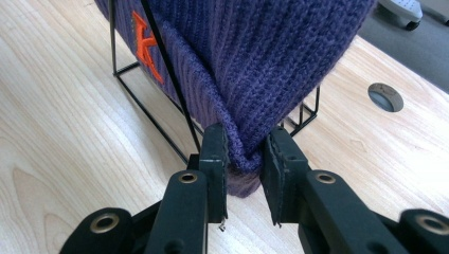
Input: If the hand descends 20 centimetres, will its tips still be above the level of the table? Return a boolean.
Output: False.
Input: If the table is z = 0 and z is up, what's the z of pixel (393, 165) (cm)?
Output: 0.0 centimetres.
